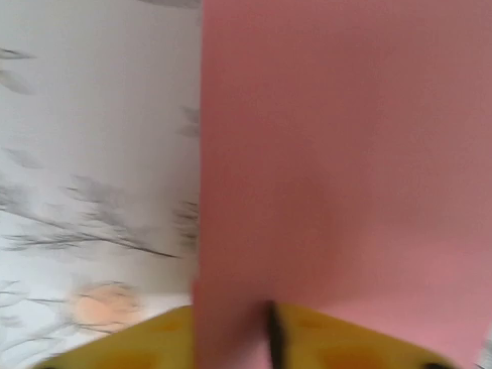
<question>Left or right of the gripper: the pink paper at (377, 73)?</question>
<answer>That's right.</answer>
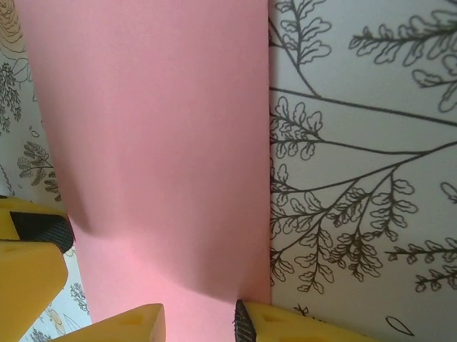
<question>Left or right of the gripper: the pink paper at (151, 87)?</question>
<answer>That's left.</answer>
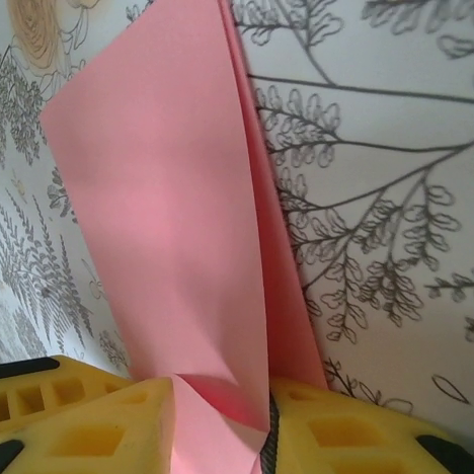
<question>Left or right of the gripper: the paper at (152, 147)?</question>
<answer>That's left.</answer>
